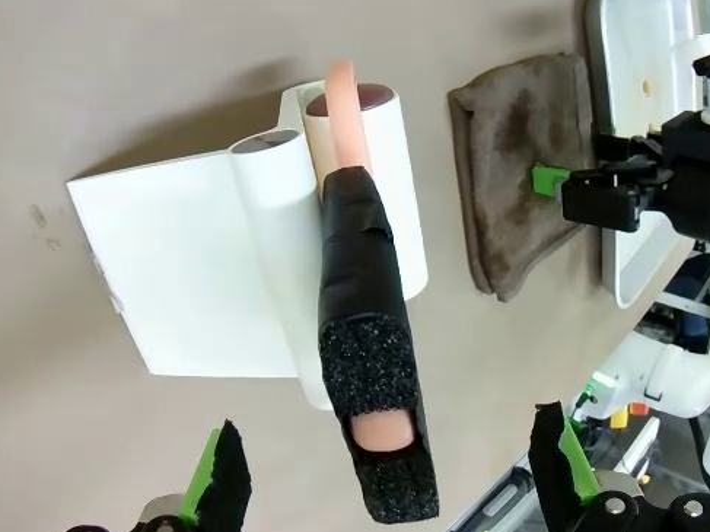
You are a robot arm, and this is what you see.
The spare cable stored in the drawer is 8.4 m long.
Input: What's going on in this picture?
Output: A black and peach-coloured tool lies across white rolls on a beige surface, with a folded brown cloth, a white tray and robot grippers nearby.
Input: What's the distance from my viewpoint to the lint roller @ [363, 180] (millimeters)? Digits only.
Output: 172
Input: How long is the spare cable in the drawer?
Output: 8.4 m
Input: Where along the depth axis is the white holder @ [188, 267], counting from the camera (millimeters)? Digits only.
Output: 203
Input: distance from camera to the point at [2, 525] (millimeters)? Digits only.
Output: 208
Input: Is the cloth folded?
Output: Yes, it's folded.
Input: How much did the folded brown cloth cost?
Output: I can't tell the cloth's price from a photo.
